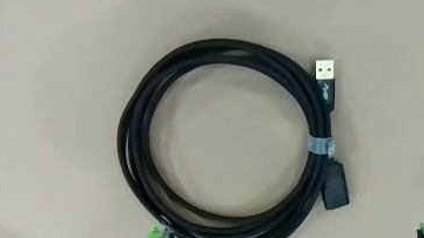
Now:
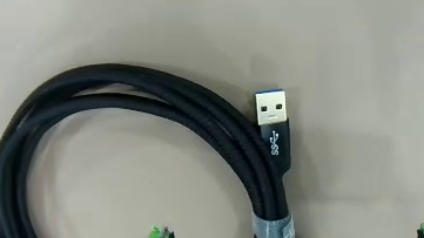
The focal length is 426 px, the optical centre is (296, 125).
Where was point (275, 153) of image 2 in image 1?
[325, 98]
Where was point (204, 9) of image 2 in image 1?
[287, 9]
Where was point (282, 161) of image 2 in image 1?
[329, 104]
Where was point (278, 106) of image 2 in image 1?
[329, 69]
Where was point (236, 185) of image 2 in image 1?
[299, 121]
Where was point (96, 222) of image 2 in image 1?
[198, 146]
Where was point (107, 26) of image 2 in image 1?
[224, 15]
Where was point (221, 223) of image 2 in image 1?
[286, 147]
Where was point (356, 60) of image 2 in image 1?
[377, 44]
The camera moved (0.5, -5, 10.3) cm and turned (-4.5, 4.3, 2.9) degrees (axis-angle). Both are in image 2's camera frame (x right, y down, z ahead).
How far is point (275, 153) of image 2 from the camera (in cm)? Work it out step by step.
In image 1: (325, 98)
Lens distortion: small
Without the rotation = (325, 98) rotated by (4.5, -4.3, -2.9) degrees = (291, 64)
Disparity in y = 64 − 153 = -89 px
Pixels from centre = 64 − 125 = -61 px
Depth = (focal length × move down − pixels from centre × move ahead) / disparity = (426 × (-5) − (-61) × 10.3) / (-89) = (-2130 − (-628.3)) / (-89) = -1501.7 / (-89) = 16.9 cm
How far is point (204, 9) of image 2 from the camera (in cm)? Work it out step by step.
In image 1: (287, 9)
Lens distortion: too large to triangulate
Depth by eye ≈ 16.1 cm
